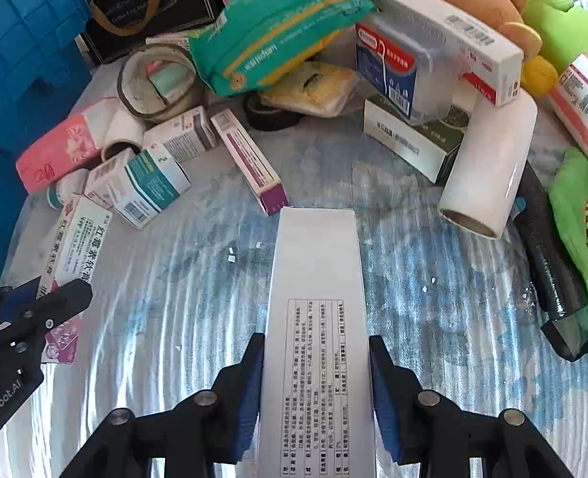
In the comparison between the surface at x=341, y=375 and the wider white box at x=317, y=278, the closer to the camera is the surface at x=341, y=375.
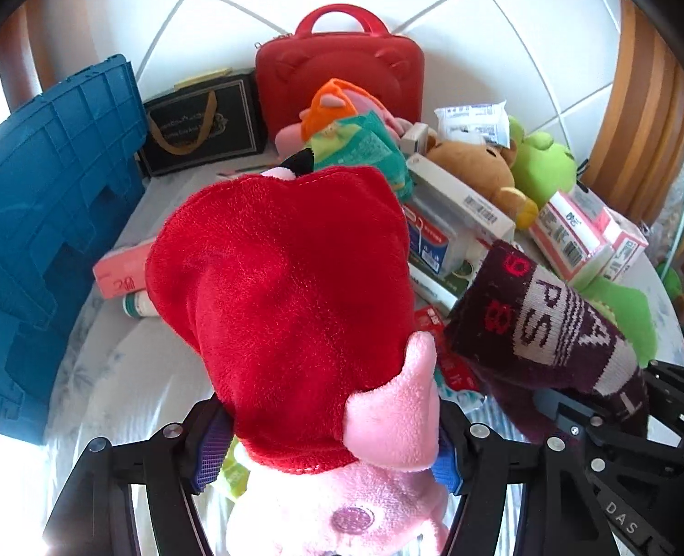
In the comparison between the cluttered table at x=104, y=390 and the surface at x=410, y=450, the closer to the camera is the surface at x=410, y=450.
